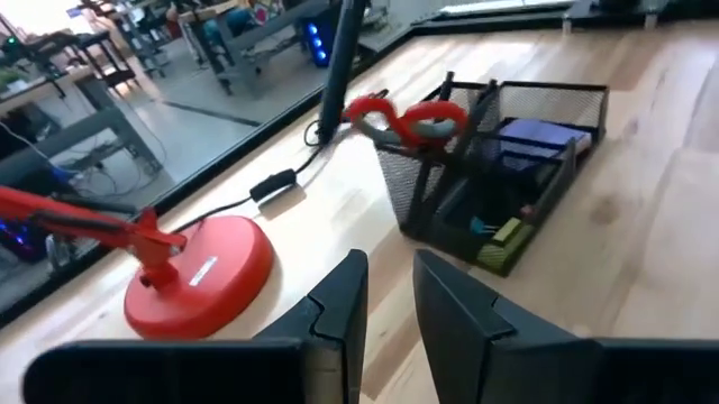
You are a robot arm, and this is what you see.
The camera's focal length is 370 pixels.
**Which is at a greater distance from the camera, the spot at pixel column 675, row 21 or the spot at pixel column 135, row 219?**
spot at pixel column 675, row 21

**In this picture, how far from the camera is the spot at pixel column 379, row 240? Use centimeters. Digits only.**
34.5

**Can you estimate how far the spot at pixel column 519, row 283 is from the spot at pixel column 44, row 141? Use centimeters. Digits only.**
302.2

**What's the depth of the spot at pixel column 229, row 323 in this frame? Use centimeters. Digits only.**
31.8

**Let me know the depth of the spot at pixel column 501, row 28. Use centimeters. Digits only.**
67.4

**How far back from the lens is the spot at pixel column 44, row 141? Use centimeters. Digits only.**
232.2

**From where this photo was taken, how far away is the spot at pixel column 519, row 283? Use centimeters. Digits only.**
26.7

